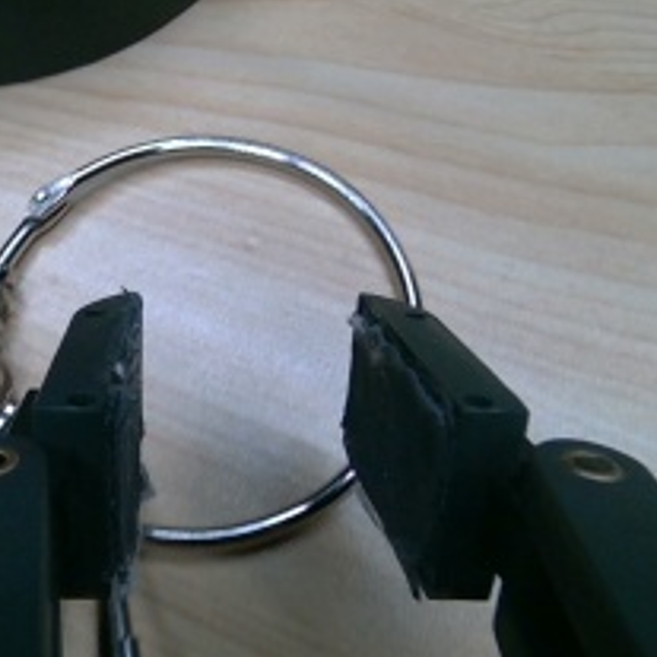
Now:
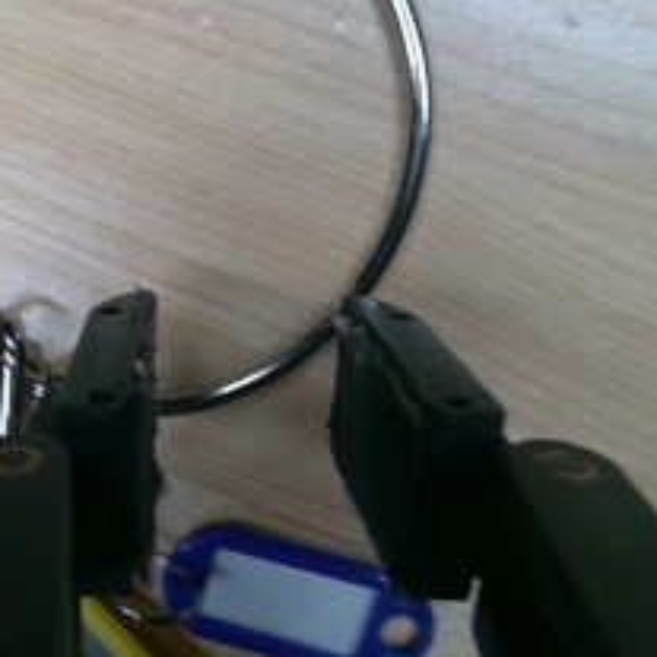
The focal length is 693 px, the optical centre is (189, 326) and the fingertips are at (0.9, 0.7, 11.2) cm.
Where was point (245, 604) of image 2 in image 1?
out of view
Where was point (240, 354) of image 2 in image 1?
[270, 496]
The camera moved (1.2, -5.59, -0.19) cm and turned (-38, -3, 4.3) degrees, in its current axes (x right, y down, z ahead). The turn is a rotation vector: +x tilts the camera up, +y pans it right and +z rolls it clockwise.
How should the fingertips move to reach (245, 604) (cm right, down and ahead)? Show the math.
Match in image 1: out of view, so can't triangulate
Estimated depth ~ 11.8 cm
Right of the camera = (x - centre x) * depth / focal length = (245 - 189) * 11.8 / 693 = 1.0 cm
Down from the camera = (y - centre y) * depth / focal length = (604 - 326) * 11.8 / 693 = 4.7 cm
Offset = (right, down, depth) - fingertips = (1.0, 4.7, 11.8) - (0.9, 0.7, 11.2) = (0.1, 4.0, 0.6) cm
Between the fingers? no
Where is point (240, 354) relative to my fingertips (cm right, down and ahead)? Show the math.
Match in image 1: (270, 496)
Lens distortion: small
Without the rotation = (270, 496) rotated by (38, 3, -4.3) degrees = (310, 5)
Shift in y = 5 - 354 = -349 px
Pixels from centre = 5 - 326 = -321 px
Depth = (focal length * move down - pixels from centre * move ahead) / shift = (693 * (-5.59) - (-321) * (-0.19)) / (-349) = (-3873.87 - 60.99) / (-349) = -3934.86 / (-349) = 11.3 cm
Right of the camera = (x - centre x) * depth / focal length = (240 - 189) * 11.3 / 693 = 0.8 cm
Down from the camera = (y - centre y) * depth / focal length = (354 - 326) * 11.3 / 693 = 0.5 cm
Offset = (right, down, depth) - fingertips = (0.8, 0.5, 11.3) - (0.9, 0.7, 11.2) = (-0.1, -0.2, 0.1) cm
Between the fingers? yes
